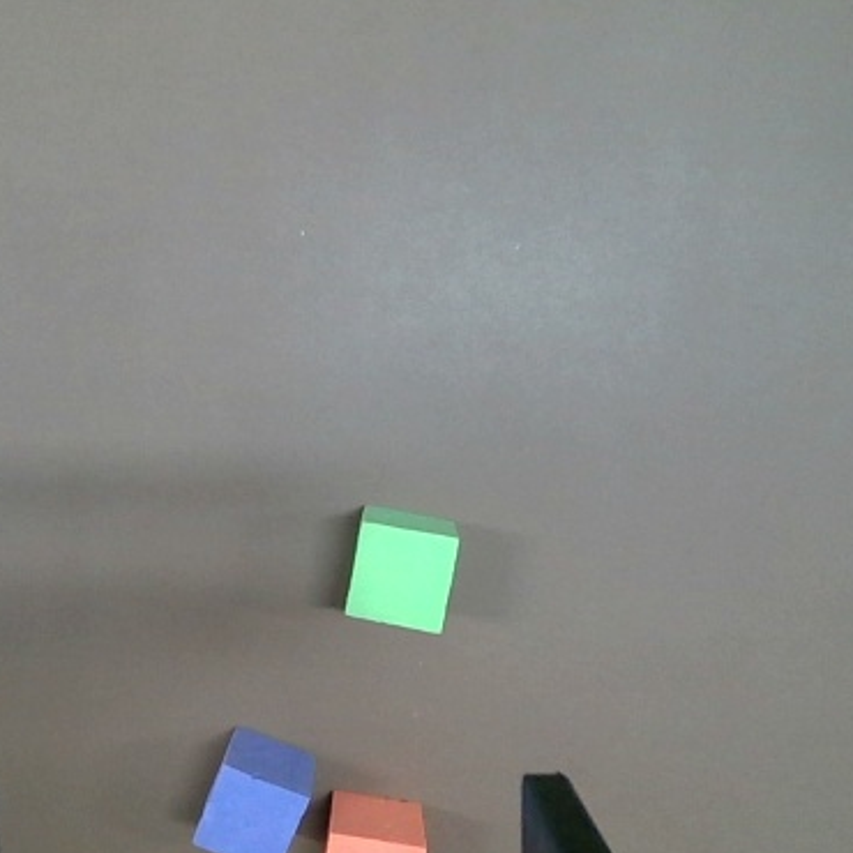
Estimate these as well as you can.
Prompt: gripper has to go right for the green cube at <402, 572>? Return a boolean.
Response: true

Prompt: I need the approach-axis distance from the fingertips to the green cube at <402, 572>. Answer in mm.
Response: 370

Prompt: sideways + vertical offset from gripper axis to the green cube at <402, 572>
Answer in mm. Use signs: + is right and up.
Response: [63, -50]

